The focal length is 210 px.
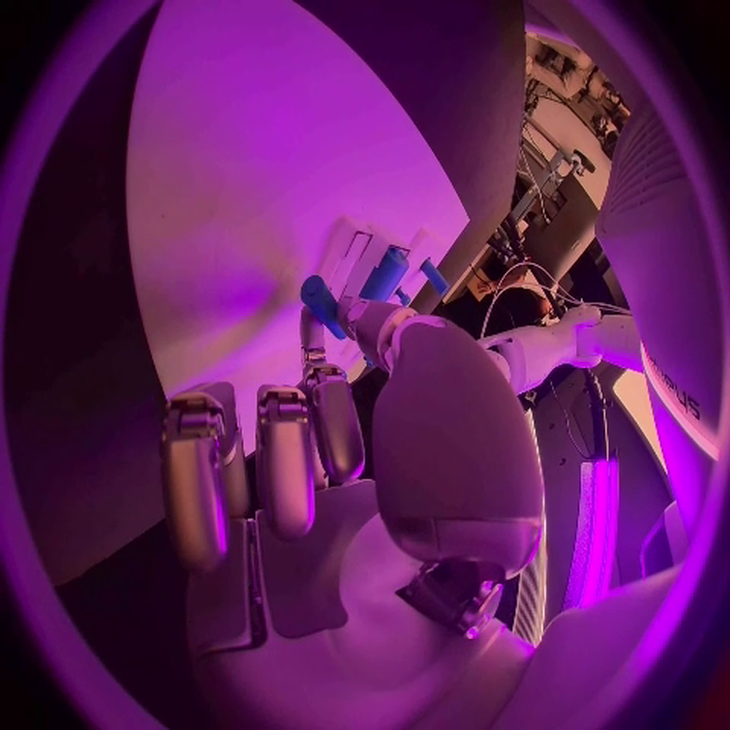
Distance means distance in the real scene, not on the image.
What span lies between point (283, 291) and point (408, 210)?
116mm

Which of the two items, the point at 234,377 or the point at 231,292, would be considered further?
the point at 234,377

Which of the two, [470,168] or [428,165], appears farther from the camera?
[470,168]

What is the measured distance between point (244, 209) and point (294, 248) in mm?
38

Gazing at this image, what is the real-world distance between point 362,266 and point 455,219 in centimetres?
18.7

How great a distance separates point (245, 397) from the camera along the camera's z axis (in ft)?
0.562

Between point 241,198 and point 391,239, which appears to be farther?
point 391,239

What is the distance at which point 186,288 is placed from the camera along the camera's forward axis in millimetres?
69

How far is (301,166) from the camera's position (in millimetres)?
72

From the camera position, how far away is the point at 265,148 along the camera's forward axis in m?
0.056

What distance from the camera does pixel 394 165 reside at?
4.16 inches

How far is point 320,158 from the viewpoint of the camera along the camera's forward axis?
0.247ft

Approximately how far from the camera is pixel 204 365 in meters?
0.107

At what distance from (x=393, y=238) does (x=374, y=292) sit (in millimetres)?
38

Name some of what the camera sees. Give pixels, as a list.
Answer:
- small blue peg (321,297)

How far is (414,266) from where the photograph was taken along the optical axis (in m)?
0.234

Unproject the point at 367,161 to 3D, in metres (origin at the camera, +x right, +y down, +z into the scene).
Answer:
(0.004, -0.090, 0.093)

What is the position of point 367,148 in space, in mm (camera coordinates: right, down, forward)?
(4, -92, 86)
